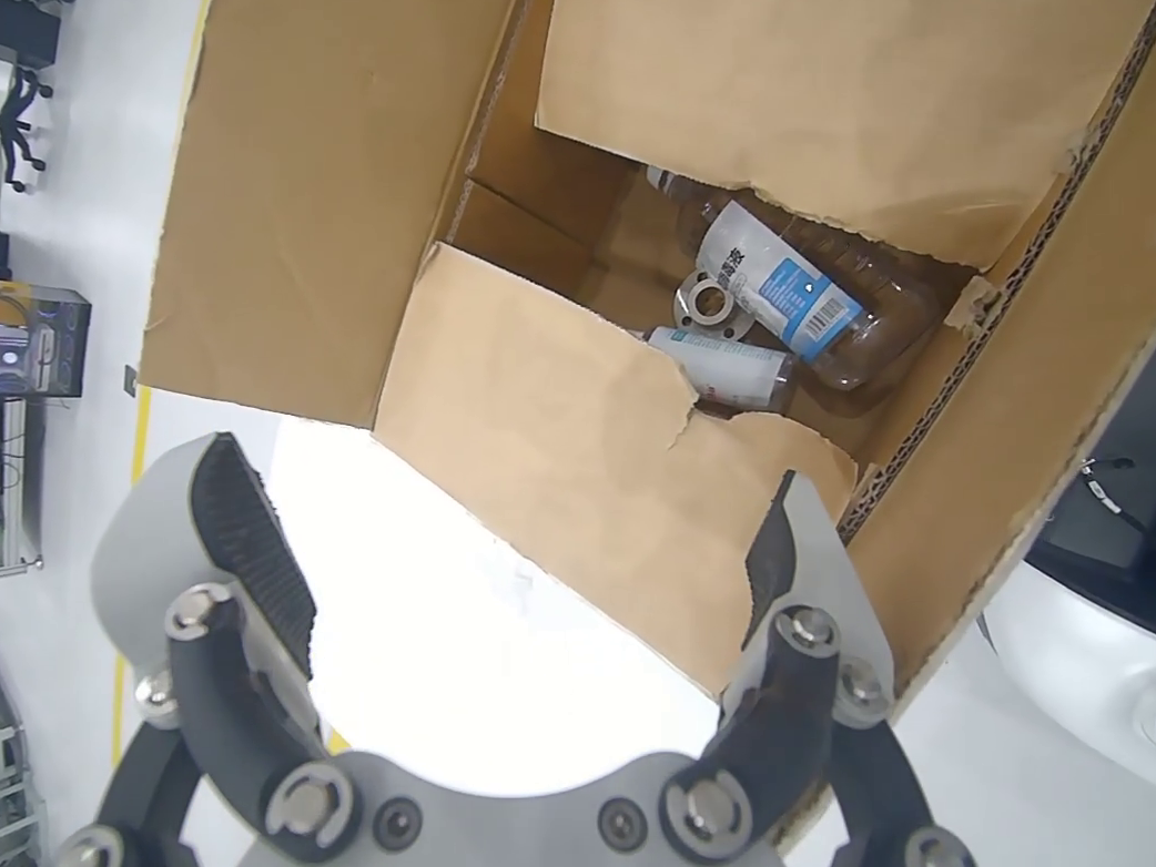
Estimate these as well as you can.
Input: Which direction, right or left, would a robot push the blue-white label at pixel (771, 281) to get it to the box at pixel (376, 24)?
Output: Left.
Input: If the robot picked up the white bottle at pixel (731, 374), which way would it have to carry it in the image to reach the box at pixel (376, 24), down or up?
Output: Up.
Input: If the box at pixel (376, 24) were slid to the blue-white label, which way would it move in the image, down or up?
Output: Down.
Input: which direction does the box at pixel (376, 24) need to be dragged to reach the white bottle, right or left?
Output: Right.
